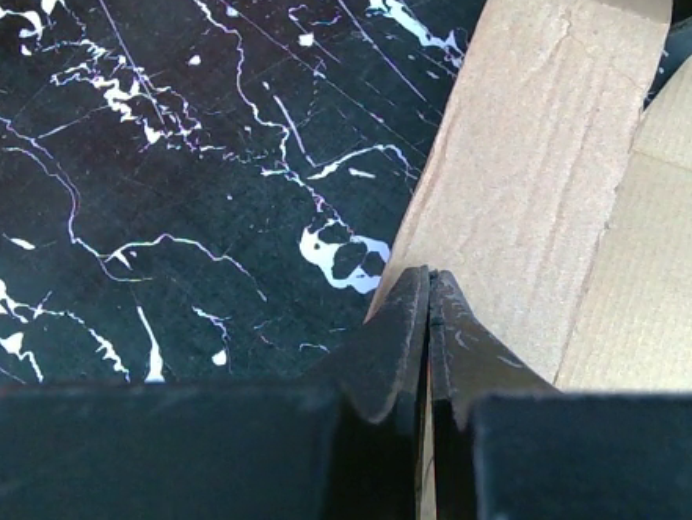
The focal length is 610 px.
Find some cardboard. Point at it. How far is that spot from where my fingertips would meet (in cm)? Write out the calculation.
Where the fingertips would meet: pixel (427, 284), depth ≈ 14.9 cm
Cardboard: pixel (524, 167), depth ≈ 15.9 cm
Ahead = object depth - fingertip depth = 15.9 - 14.9 = 1.0 cm
Right of the fingertips ≈ 2.5 cm
Down from the fingertips ≈ -2.9 cm
Total distance = √(ahead² + right² + down²) = √(1.0² + 2.5² + (-2.9)²) = 4.0 cm
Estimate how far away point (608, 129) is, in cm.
16.1
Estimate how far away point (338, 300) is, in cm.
24.1
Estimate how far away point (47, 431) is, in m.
0.033
